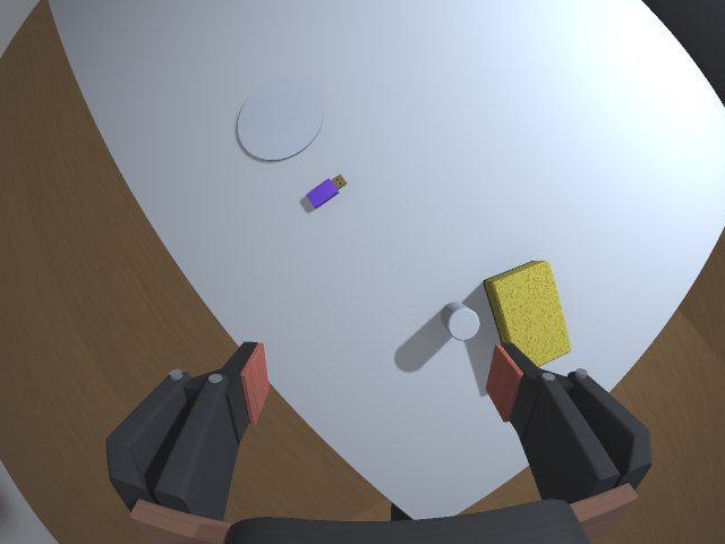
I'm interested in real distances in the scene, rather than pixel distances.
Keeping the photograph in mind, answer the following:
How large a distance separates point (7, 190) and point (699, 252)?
3.282m

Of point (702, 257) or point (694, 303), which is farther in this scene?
point (694, 303)

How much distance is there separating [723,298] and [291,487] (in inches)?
89.66

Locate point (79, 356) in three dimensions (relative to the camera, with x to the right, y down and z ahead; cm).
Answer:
(-151.7, 45.4, 127.4)

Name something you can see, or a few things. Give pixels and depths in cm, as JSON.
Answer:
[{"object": "cylinder", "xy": [460, 321], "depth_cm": 27.9}, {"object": "coaster", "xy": [280, 119], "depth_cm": 33.4}, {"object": "plug", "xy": [325, 190], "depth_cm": 32.7}, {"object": "sponge", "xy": [529, 311], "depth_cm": 28.4}]

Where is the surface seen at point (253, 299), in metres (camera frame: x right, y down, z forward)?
(-0.120, 0.030, 0.348)

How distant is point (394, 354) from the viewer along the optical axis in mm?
335

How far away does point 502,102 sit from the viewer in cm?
31.4

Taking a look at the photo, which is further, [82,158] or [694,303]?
[82,158]

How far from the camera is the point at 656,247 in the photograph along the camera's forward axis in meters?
0.299

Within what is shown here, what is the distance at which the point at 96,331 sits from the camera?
1.249 m

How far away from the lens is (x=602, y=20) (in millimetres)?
289

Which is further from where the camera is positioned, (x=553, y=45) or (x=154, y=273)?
(x=154, y=273)

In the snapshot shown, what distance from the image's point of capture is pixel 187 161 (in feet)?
1.152

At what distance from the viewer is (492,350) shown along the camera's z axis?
1.067 feet

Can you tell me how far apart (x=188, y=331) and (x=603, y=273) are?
133.4cm

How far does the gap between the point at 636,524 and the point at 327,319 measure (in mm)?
2228

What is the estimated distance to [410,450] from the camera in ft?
1.107
